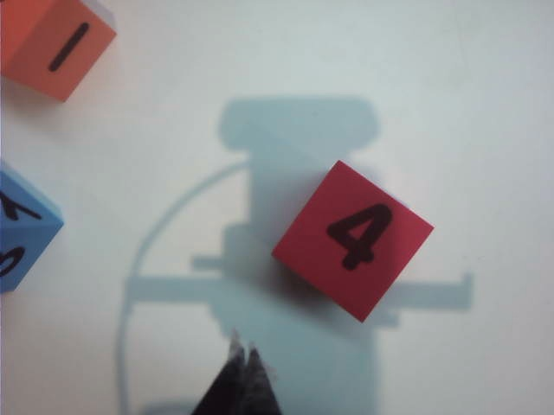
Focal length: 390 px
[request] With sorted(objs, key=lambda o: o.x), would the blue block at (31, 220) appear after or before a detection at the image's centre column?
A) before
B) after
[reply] A
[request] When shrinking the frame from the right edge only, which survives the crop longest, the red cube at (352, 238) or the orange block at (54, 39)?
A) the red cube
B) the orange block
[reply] B
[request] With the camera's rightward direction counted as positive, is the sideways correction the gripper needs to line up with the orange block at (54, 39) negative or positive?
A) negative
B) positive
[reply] A
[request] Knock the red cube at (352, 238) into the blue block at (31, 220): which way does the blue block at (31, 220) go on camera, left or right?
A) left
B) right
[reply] A
